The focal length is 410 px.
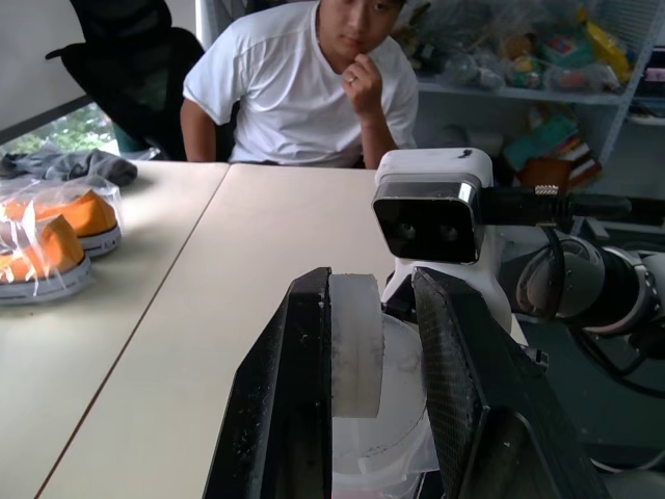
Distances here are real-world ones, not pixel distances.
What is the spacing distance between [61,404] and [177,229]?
10.50 inches

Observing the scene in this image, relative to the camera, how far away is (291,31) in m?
0.888

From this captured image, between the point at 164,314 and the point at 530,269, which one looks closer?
the point at 530,269

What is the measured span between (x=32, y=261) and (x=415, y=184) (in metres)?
0.399

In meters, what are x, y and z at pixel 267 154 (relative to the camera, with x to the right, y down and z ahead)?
(-0.158, -0.250, 1.040)

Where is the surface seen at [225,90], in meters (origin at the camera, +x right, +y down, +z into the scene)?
(-0.242, -0.377, 0.950)

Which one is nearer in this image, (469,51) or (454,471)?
(454,471)

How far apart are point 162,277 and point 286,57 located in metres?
0.649

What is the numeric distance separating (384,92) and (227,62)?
0.367 metres

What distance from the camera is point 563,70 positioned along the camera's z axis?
1.364 m

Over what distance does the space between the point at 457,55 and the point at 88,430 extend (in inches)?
60.90

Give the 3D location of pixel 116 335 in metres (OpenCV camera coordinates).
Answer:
(-0.201, 0.078, 0.384)

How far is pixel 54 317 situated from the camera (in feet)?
1.301

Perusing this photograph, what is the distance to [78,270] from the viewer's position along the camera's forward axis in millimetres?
413

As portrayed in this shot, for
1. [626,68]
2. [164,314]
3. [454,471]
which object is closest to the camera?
[454,471]

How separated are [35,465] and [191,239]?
0.959 ft

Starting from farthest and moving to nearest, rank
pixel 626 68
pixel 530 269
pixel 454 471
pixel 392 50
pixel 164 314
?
1. pixel 626 68
2. pixel 392 50
3. pixel 164 314
4. pixel 530 269
5. pixel 454 471

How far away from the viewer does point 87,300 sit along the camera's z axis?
1.372 feet

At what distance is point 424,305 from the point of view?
9.4 cm

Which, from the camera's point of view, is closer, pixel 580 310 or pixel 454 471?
pixel 454 471

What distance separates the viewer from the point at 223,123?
3.321 feet

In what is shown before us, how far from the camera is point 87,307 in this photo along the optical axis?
0.411m

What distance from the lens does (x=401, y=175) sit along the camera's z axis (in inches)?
6.43
